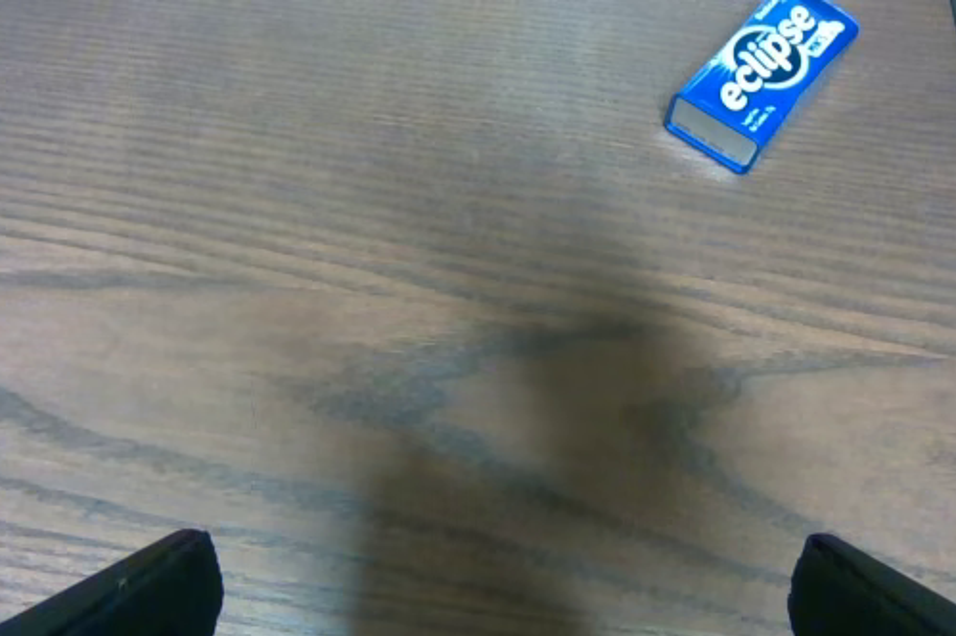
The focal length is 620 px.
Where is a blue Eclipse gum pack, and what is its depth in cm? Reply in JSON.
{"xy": [728, 112], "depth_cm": 22.6}
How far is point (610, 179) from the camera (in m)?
0.240
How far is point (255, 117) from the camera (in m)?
0.251
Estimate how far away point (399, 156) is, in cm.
24.5
